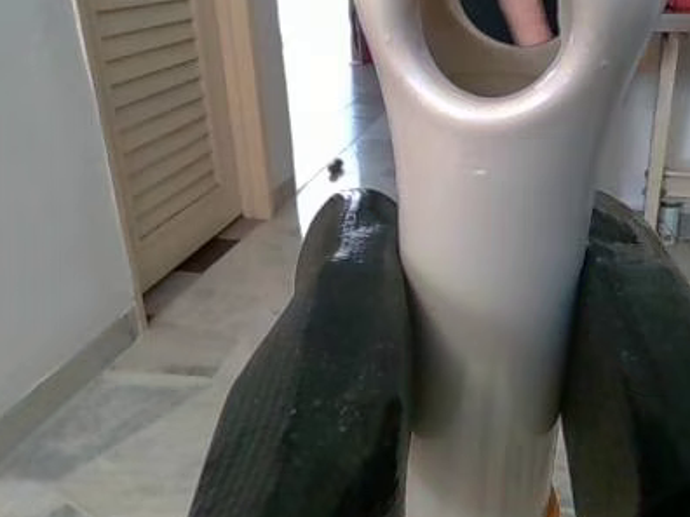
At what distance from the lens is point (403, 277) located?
0.073 metres

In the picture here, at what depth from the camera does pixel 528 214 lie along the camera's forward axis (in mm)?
68

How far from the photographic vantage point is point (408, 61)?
0.066m

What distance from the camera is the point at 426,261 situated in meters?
0.073

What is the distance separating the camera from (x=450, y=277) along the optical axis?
72 mm

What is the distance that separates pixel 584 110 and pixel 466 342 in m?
0.028

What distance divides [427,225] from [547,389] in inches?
1.15

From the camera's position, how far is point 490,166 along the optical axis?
0.066 metres

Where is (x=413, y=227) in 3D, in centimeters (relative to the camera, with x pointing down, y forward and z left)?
(-0.3, 7.3, -0.7)

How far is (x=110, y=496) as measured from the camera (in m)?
1.221

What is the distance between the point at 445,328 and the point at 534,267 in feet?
0.037

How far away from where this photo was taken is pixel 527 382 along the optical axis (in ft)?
0.271

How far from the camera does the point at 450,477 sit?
89 mm

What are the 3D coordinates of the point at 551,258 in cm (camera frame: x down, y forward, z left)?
(0.0, 7.2, -2.2)

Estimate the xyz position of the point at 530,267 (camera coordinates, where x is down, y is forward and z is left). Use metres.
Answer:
(0.001, 0.072, -0.019)

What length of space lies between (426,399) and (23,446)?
142.2cm
